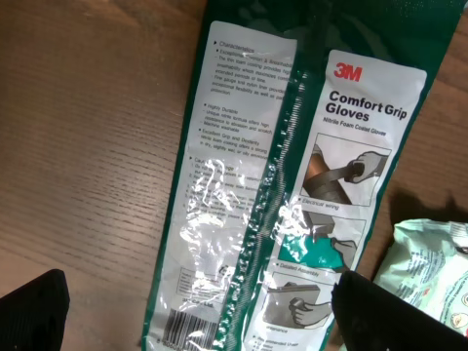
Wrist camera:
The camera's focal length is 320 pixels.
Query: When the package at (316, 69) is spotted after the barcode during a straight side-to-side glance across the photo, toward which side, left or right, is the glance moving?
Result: Right.
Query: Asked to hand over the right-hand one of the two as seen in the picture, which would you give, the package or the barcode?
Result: The package.
